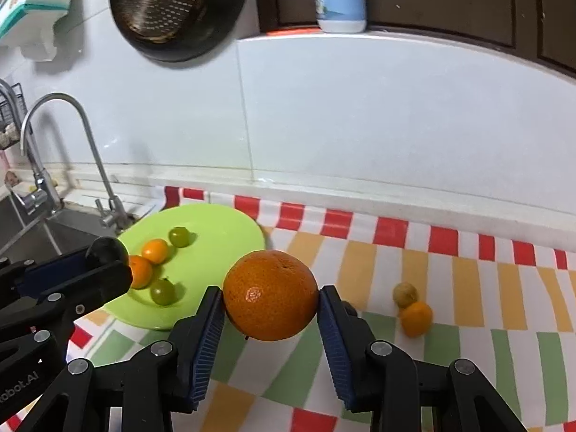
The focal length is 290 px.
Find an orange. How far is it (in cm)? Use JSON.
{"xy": [271, 296], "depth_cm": 10.5}
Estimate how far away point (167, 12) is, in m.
0.27
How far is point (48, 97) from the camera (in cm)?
27.0
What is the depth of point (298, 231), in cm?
38.4
